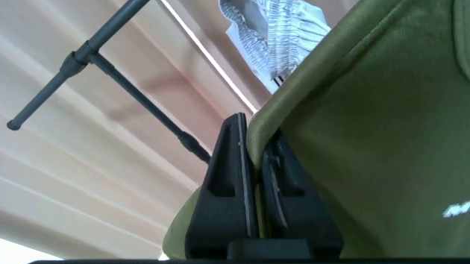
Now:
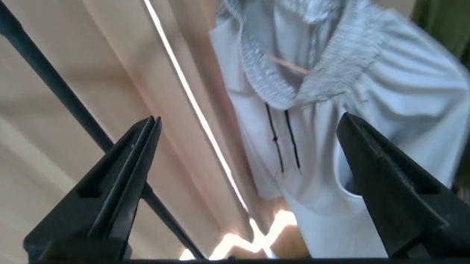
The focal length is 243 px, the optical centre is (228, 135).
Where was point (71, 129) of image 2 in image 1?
[155, 124]
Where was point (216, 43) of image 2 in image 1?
[231, 40]
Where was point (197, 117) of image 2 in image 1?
[240, 97]
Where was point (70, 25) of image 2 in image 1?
[139, 53]
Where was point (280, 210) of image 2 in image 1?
hidden
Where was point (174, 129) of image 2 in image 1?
[226, 110]
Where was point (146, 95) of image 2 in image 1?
[199, 88]
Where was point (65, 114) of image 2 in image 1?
[149, 114]
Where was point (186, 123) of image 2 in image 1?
[234, 104]
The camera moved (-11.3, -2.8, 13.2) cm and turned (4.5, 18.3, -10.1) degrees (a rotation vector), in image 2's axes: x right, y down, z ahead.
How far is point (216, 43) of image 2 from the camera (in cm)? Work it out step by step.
Match in image 1: (231, 40)
Lens distortion: small
Without the rotation = (231, 40) rotated by (-4.5, -18.3, 10.1) degrees = (168, 53)
Parallax in x = 168 - 216 = -48 px
Pixels from centre = 168 - 228 = -60 px
Depth = (focal length * move right - pixels from centre * move ahead) / parallax = (243 * (-11.3) - (-60) * 13.2) / (-48) = (-2745.9 - (-792)) / (-48) = -1953.9 / (-48) = 40.7 cm
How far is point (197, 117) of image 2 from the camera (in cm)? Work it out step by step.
Match in image 1: (240, 97)
Lens distortion: small
Without the rotation = (240, 97) rotated by (-4.5, -18.3, 10.1) degrees = (166, 111)
Parallax in x = 166 - 197 = -31 px
Pixels from centre = 166 - 228 = -62 px
Depth = (focal length * move right - pixels from centre * move ahead) / parallax = (243 * (-11.3) - (-62) * 13.2) / (-31) = (-2745.9 - (-818.4)) / (-31) = -1927.5 / (-31) = 62.2 cm
